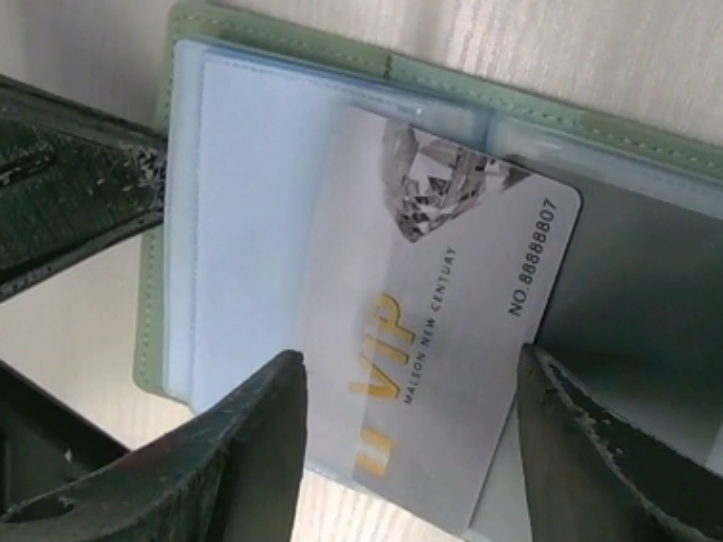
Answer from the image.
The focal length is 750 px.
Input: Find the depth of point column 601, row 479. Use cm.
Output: Roughly 8.3 centimetres.
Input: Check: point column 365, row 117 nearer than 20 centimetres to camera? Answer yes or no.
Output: yes
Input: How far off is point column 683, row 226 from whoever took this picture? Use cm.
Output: 12.8 centimetres or so.
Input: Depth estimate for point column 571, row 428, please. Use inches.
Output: 4.0 inches.
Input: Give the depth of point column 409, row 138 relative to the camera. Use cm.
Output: Close to 15.3 centimetres.
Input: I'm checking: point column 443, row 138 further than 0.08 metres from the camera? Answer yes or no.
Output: yes
